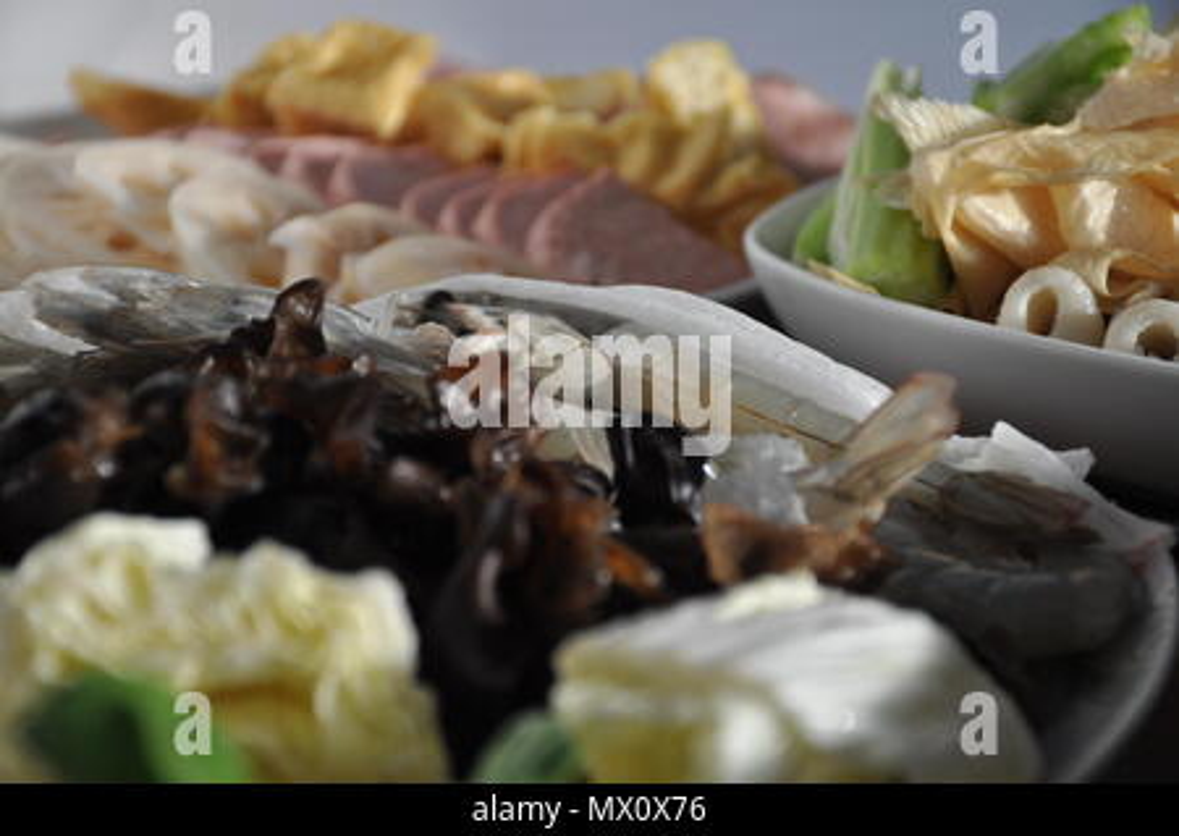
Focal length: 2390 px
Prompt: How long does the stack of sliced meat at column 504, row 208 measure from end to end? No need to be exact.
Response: Roughly 19 cm.

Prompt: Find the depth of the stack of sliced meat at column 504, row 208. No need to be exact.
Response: Roughly 79 cm.

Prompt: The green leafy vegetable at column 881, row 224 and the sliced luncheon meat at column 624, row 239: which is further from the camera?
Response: The sliced luncheon meat.

